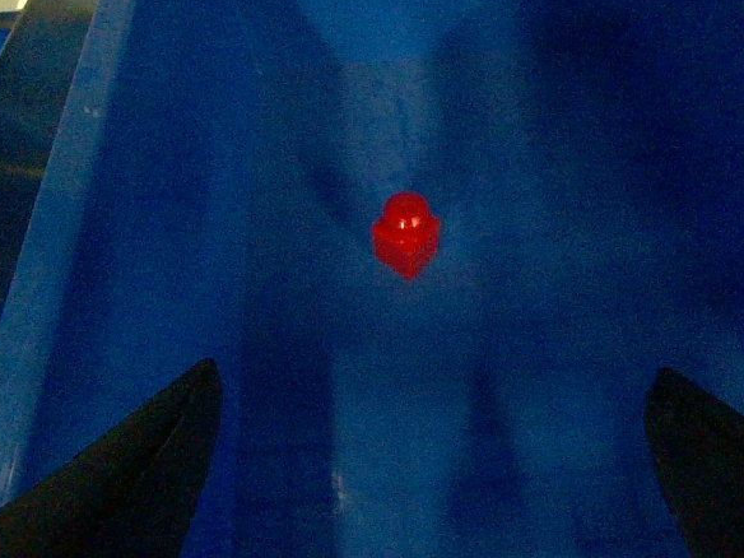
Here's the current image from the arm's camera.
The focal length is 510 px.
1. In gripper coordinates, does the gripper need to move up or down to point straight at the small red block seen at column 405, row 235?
down
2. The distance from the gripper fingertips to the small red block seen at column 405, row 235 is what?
roughly 20.3 centimetres
